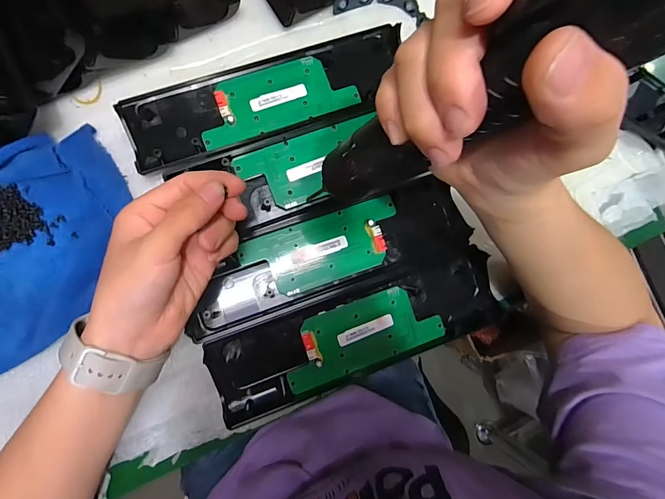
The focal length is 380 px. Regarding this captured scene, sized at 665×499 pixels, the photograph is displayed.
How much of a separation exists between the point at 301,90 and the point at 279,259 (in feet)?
0.479

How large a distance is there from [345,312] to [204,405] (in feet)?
0.447

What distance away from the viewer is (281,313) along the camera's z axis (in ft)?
1.009

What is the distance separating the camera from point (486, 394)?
1.144m

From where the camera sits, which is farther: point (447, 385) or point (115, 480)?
point (447, 385)

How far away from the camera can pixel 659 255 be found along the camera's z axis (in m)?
0.425

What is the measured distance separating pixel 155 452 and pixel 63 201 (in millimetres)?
211

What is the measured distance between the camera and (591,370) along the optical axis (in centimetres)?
27.5

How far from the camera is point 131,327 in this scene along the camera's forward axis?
218 mm

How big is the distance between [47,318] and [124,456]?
4.84 inches

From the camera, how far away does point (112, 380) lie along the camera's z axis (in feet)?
0.708

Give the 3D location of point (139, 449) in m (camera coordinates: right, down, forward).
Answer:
(-0.152, 0.157, 0.289)

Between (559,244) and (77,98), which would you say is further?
(77,98)

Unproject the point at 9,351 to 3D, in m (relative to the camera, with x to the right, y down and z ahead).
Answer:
(-0.242, 0.076, 0.272)

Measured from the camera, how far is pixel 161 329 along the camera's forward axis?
0.771 feet

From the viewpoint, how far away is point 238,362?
30.1cm

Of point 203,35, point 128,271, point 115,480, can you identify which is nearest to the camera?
point 128,271

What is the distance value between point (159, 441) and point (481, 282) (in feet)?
0.981

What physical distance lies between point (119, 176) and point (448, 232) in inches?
11.13

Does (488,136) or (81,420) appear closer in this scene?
(488,136)

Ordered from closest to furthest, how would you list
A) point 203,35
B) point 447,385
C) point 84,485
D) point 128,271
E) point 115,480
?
point 128,271 < point 84,485 < point 115,480 < point 203,35 < point 447,385

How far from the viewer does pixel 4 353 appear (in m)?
0.271

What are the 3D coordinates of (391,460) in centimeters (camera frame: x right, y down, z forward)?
(4.9, 17.7, 31.8)
